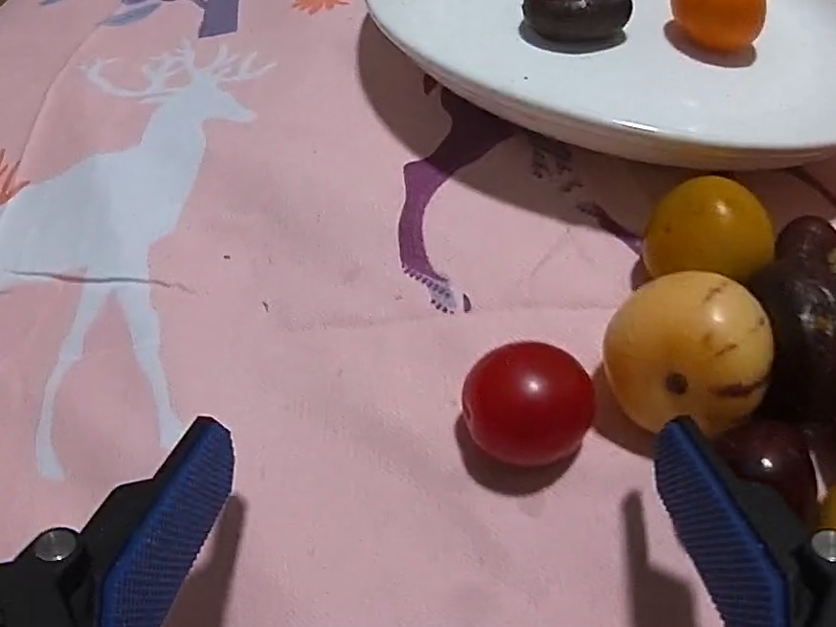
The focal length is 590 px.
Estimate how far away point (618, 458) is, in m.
0.136
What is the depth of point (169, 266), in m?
0.181
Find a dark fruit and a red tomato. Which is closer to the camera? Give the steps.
Dark fruit: pixel (571, 7), depth ≈ 22.6 cm
Red tomato: pixel (528, 400), depth ≈ 12.3 cm
Comparison: 12.3 < 22.6
Closer: red tomato
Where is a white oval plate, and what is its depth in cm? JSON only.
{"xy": [821, 85], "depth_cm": 21.8}
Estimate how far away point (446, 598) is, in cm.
11.6
